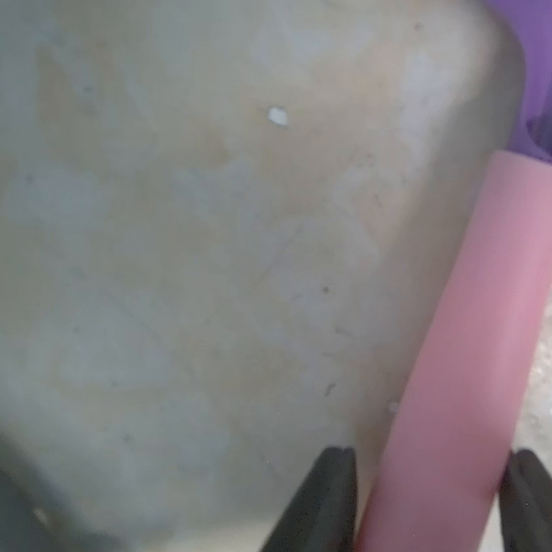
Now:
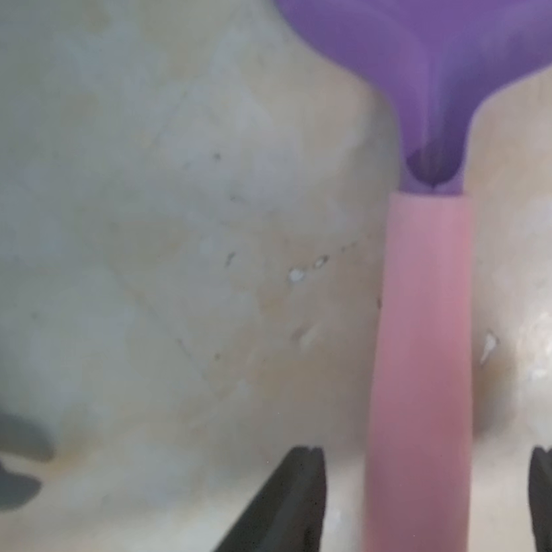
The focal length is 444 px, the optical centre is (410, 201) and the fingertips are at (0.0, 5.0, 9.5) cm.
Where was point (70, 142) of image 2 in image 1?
[177, 270]
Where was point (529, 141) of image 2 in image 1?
out of view
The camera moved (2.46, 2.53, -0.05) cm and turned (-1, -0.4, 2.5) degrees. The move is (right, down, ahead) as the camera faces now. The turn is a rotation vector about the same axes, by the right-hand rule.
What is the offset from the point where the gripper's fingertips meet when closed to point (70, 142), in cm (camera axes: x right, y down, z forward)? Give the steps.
Match in image 1: (177, 270)
Lens distortion: small
With the camera's turn undone = (177, 270) rotated by (1, 0.4, -2.5) degrees = (185, 272)
Shift in y = 272 − 142 = 130 px
Pixels from centre = 272 − 201 = 71 px
Depth = (focal length × move down − pixels from centre × move ahead) ÷ shift = (444 × 2.53 − 71 × (-0.05)) ÷ 130 = (1123.32 − (-3.55)) ÷ 130 = 1126.87 ÷ 130 = 8.7 cm
Right of the camera = (x − centre x) × depth ÷ focal length = (70 − 410) × 8.7 ÷ 444 = -6.7 cm
Down from the camera = (y − centre y) × depth ÷ focal length = (142 − 201) × 8.7 ÷ 444 = -1.2 cm
From the fingertips = (right, down, depth) − fingertips = (-6.7, -1.2, 8.7) − (0.0, 5.0, 9.5) = (-6.7, -6.2, -0.8) cm
Would the fingertips close on that exact spot? no
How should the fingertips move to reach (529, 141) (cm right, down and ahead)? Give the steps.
Match in image 1: out of view, so can't triangulate
Estimated depth ≈ 9.7 cm
Right of the camera = (x − centre x) × depth ÷ focal length = (529 − 410) × 9.7 ÷ 444 = 2.6 cm
Down from the camera = (y − centre y) × depth ÷ focal length = (141 − 201) × 9.7 ÷ 444 = -1.3 cm
From the fingertips = (right, down, depth) − fingertips = (2.6, -1.3, 9.7) − (0.0, 5.0, 9.5) = (2.6, -6.3, 0.2) cm
Would the fingertips close on that exact spot? no
